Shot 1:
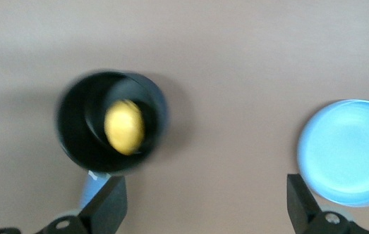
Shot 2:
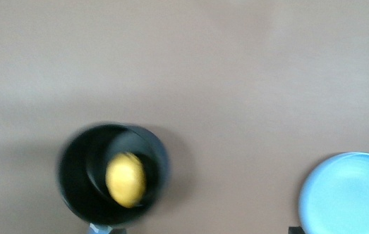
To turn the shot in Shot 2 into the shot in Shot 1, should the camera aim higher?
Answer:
no
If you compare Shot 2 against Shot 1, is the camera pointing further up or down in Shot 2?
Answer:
up
